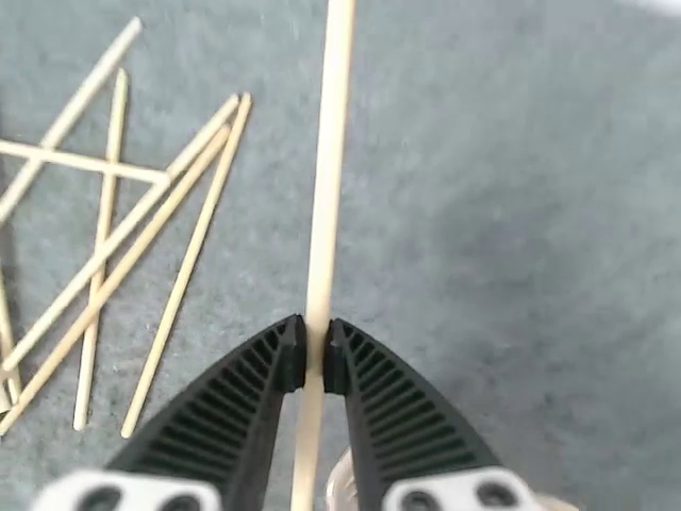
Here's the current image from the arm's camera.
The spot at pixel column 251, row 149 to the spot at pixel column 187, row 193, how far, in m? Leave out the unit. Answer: 0.044
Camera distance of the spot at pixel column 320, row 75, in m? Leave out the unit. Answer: 0.293
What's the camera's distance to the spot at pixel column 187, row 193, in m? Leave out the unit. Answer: 0.273
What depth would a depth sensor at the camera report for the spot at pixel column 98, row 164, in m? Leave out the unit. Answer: 0.270
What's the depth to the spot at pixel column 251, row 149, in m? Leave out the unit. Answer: 0.281
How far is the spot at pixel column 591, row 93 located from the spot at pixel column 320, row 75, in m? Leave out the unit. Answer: 0.175
